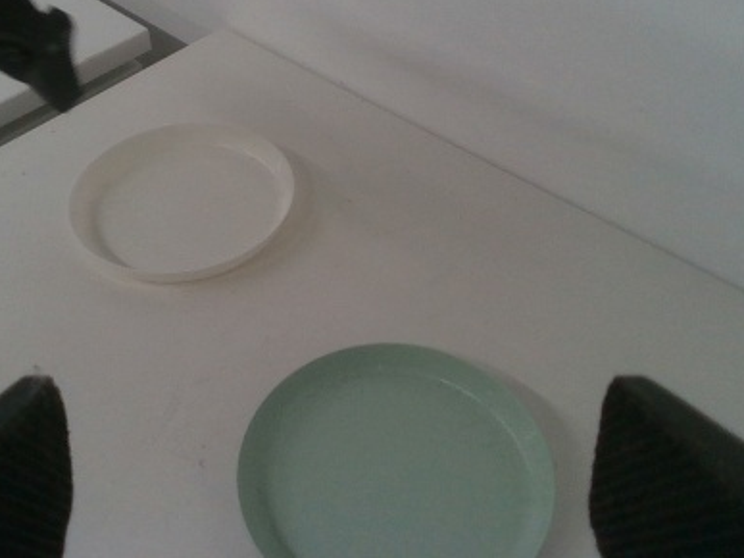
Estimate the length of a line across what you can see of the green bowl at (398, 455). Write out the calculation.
Real size ≈ 18.5 cm
Edge pixels: (241, 451), (550, 451)
Size in pixels = 550 − 241 = 309 px
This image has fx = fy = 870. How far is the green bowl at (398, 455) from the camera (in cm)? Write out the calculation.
Depth = focal length × real size / size in pixels = 870 × 18.5 / 309 = 52.1 cm
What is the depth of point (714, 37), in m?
0.53
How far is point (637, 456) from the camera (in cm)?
10.5
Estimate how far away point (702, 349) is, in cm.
58.2
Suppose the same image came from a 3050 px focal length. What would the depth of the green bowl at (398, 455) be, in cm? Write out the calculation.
Depth = focal length × real size / size in pixels = 3050 × 18.5 / 309 = 182.6 cm
